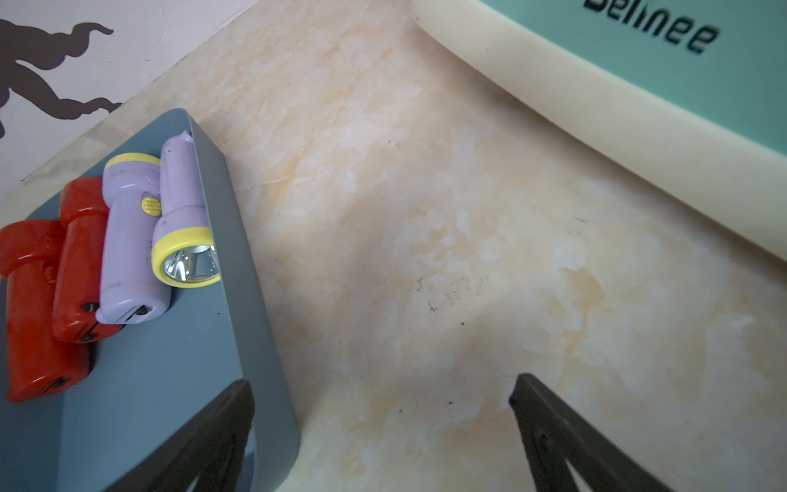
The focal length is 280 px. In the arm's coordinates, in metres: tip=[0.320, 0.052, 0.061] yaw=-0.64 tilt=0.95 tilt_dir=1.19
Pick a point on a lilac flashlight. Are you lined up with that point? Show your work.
Lilac flashlight: pixel (135, 298)
Where the gripper would land if lowered straight down: (419, 391)
Error right in the picture ≈ -0.177 m
Error up in the picture ≈ 0.047 m
Picture right, in the arm's axes = (cos(yaw), sin(yaw)) = (cos(-0.64), sin(-0.64)) = (0.802, -0.597)
Picture up, in the arm's axes = (-sin(yaw), cos(yaw)) = (0.597, 0.802)
Move = error right × picture right + error up × picture up = -0.177 × (0.802, -0.597) + 0.047 × (0.597, 0.802) = (-0.114, 0.143) m
Target = tip + move = (0.320, 0.052) + (-0.114, 0.143) = (0.206, 0.195) m
Distance to move = √((-0.114)² + 0.143²) = 0.183 m
Lined up (within 0.02 m)? 0.183 ≥ 0.02, so no
